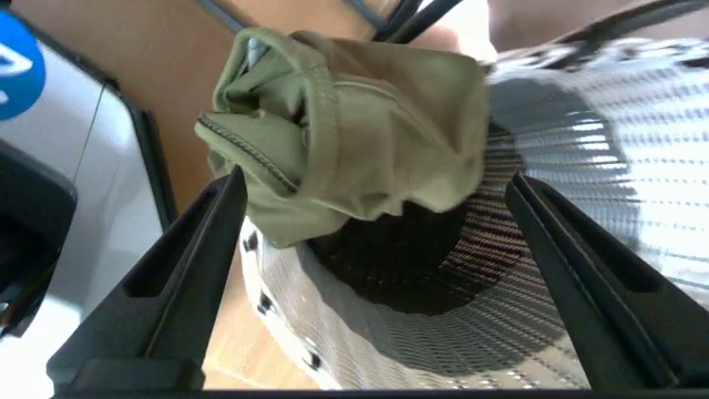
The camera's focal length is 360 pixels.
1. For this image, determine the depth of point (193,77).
22.4 inches
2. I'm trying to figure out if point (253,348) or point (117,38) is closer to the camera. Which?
Point (117,38)
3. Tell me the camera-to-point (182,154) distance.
23.0 inches
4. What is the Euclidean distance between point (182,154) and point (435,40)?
19.2 inches
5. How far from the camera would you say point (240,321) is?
25.2 inches
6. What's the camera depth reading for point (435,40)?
25.9 inches
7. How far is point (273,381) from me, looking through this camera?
26.5 inches
